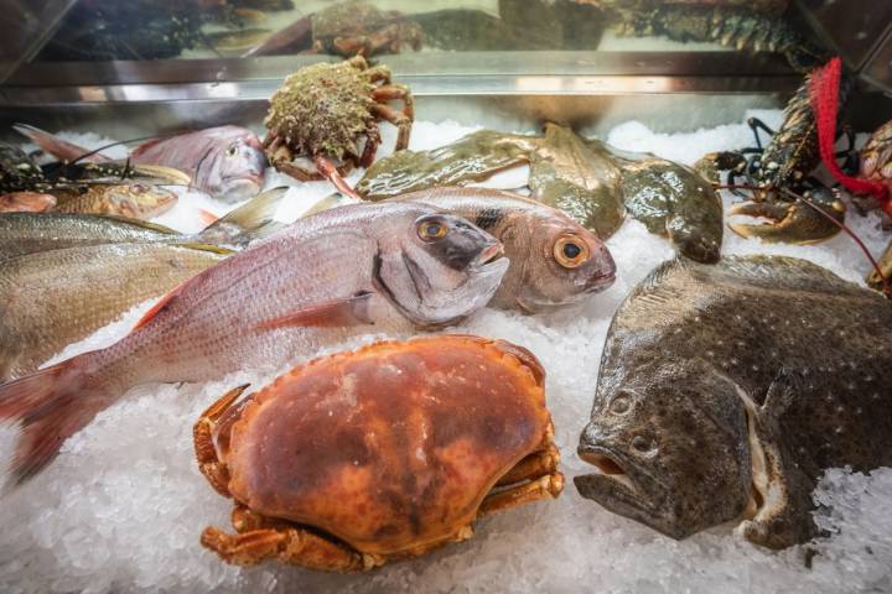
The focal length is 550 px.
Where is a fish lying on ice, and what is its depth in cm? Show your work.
Location: (738, 397)
Opposite edges: (577, 486), (890, 308)
Apparent size = sqrt((890 - 577)**2 + (486 - 308)**2) = 360 px
Physical size ~ 21.0 cm
Distance = focal length * physical size / apparent size = 550 * 21.0 / 360 = 32.1 cm
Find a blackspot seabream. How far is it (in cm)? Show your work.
Location: (187, 154)
Opposite edges: (14, 126), (264, 166)
Apparent size = sqrt((264 - 14)**2 + (166 - 126)**2) = 253 px
Physical size ~ 29.1 cm
Distance = focal length * physical size / apparent size = 550 * 29.1 / 253 = 63.3 cm
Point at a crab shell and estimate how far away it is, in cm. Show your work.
Location: (384, 449)
Opposite edges: (218, 489), (545, 410)
Apparent size = sqrt((545 - 218)**2 + (489 - 410)**2) = 336 px
Physical size ~ 16.4 cm
Distance = focal length * physical size / apparent size = 550 * 16.4 / 336 = 26.8 cm
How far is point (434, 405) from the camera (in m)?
0.273
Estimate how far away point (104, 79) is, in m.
0.699
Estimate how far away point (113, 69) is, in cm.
69.9
